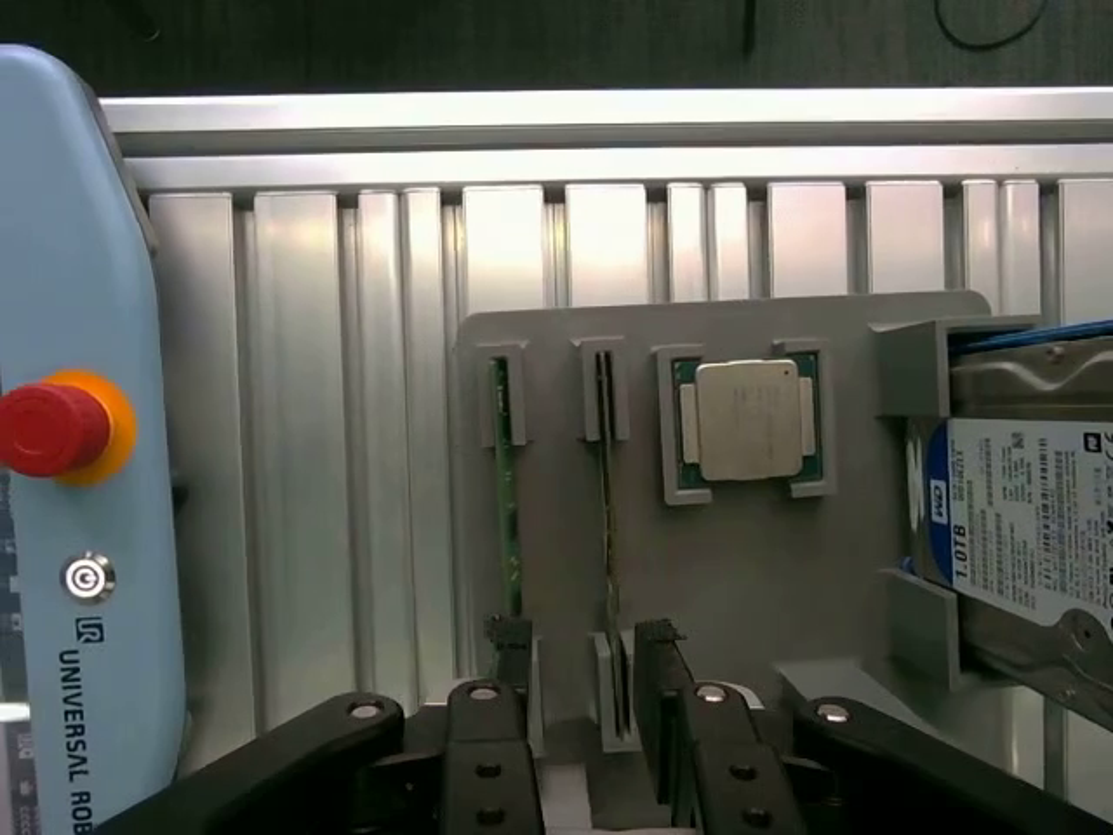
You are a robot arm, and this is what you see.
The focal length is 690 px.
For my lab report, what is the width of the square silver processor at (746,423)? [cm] 3.8cm
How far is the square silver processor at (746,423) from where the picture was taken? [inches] 9.8in
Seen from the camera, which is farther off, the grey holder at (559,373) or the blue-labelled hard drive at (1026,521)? The grey holder
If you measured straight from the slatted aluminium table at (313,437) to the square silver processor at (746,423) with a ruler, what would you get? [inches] 6.4in
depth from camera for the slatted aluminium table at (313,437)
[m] 0.263m
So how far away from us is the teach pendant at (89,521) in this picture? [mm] 223mm
